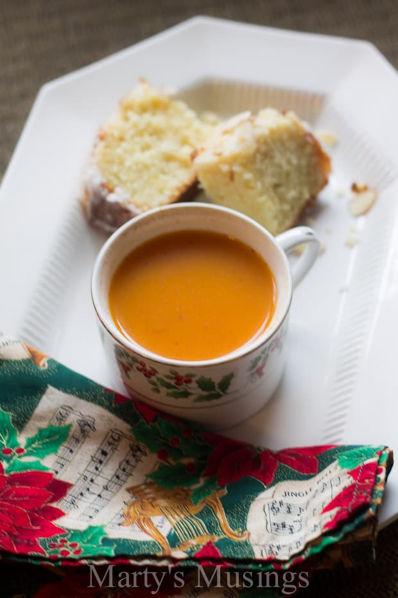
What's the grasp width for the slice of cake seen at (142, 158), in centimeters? 5.5 cm
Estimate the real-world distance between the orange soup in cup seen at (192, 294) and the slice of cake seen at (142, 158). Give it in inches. 4.2 in
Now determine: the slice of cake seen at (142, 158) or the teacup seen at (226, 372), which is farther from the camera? The slice of cake
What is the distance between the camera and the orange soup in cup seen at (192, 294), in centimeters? 41.2 cm
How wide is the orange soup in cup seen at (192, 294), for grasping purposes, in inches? 2.8 in
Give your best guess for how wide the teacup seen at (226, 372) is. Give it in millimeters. 79 mm
